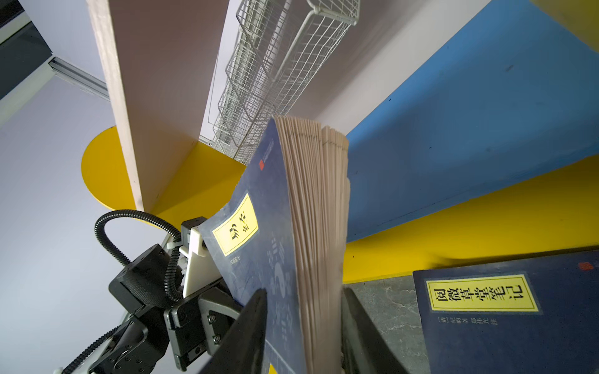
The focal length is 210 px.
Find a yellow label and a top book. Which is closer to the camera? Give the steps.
Yellow label: at (489, 294), depth: about 22.1 cm
Top book: at (275, 207), depth: about 11.5 cm
Compare the depths: 11.5 < 22.1
Closer: top book
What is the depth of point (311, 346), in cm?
8.4
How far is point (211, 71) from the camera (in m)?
0.340
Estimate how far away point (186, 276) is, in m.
0.239
